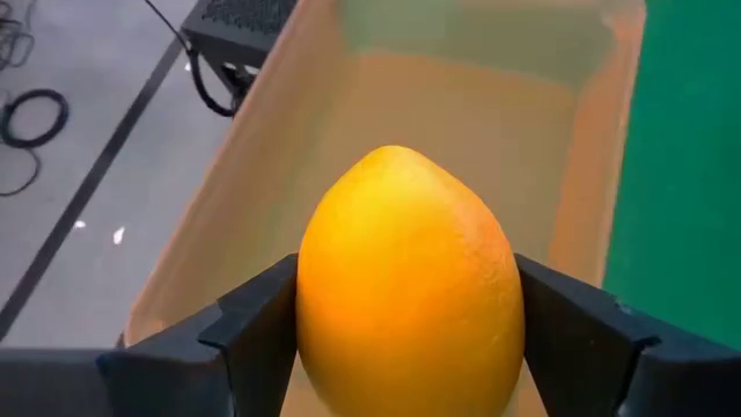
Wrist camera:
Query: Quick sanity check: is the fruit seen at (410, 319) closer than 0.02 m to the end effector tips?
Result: No.
